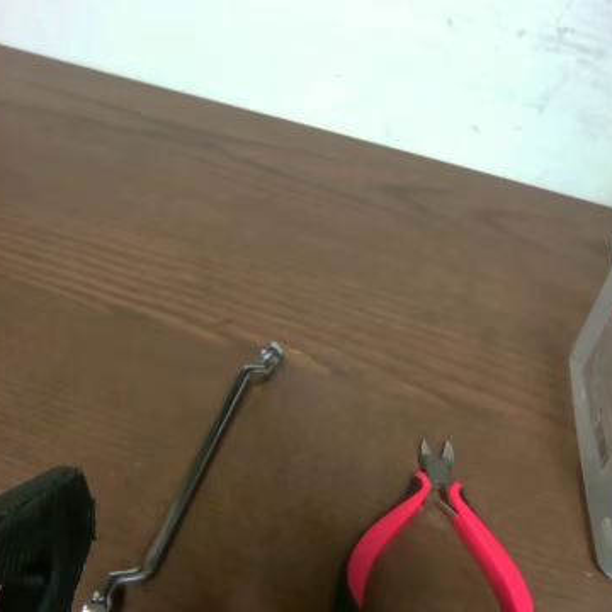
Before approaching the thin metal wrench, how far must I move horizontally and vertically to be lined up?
0.098 m left and 0.124 m down
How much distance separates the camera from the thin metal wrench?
roughly 0.221 m
